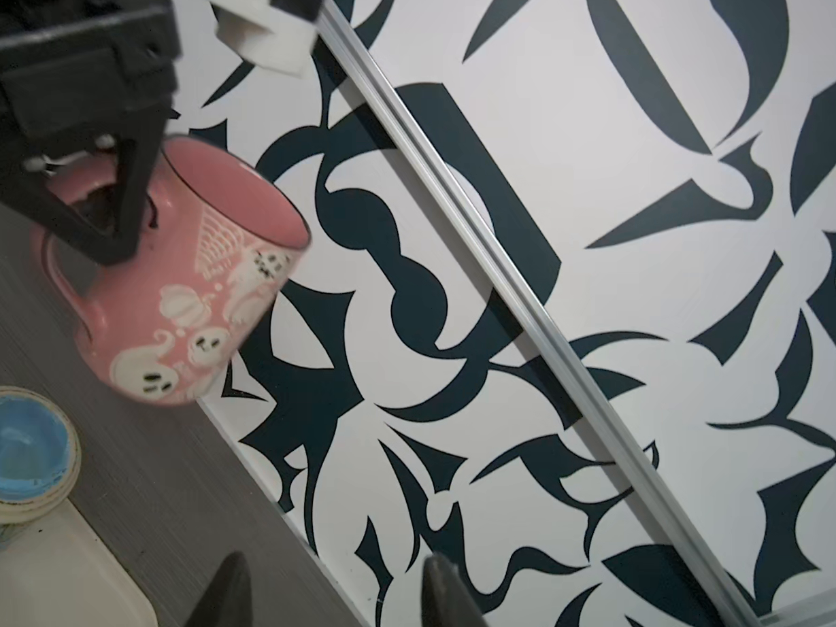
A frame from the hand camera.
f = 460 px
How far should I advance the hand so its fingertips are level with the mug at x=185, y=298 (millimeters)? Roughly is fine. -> 127
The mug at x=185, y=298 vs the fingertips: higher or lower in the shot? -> higher
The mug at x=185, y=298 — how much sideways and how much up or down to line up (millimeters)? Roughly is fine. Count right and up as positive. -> (-79, 1)
